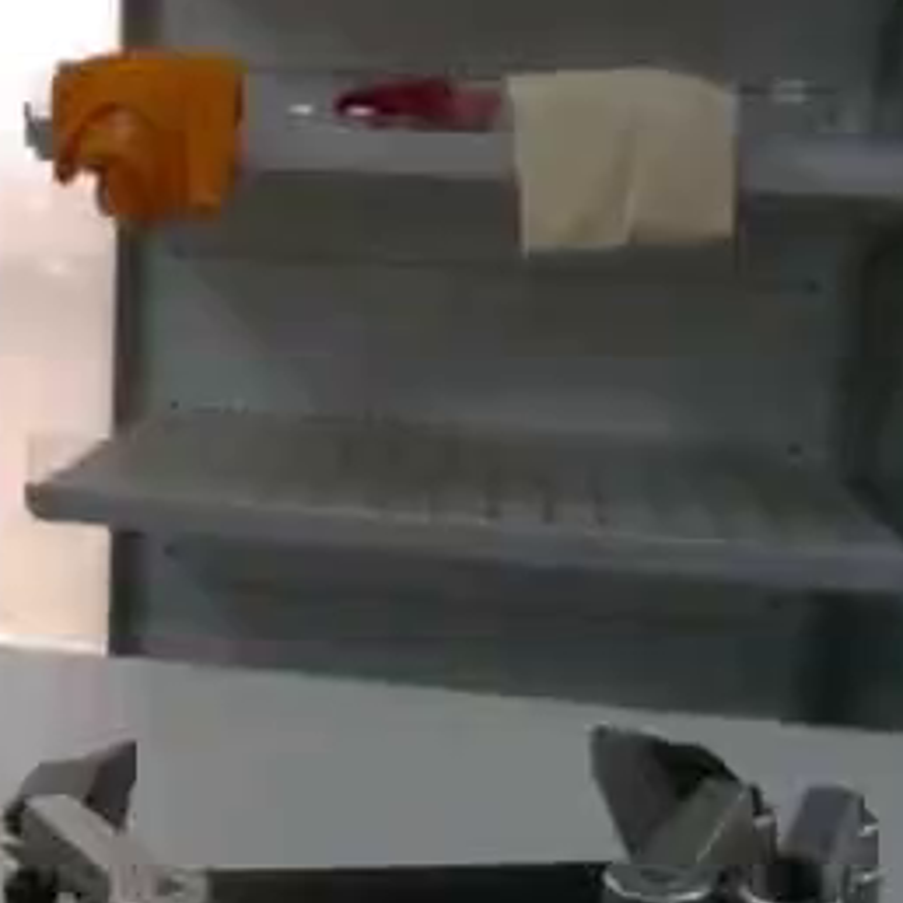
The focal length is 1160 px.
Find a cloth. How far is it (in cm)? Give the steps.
Pixel: (624, 134)
Edge pixels: (516, 163), (736, 152)
Apparent size = √((736 - 516)² + (163 - 152)²) = 220 px
Real size ≈ 19.4 cm
Depth = focal length · real size / apparent size = 1160 · 19.4 / 220 = 102.3 cm
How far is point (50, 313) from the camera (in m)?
1.768
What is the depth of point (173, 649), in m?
1.601
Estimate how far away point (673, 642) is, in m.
1.507
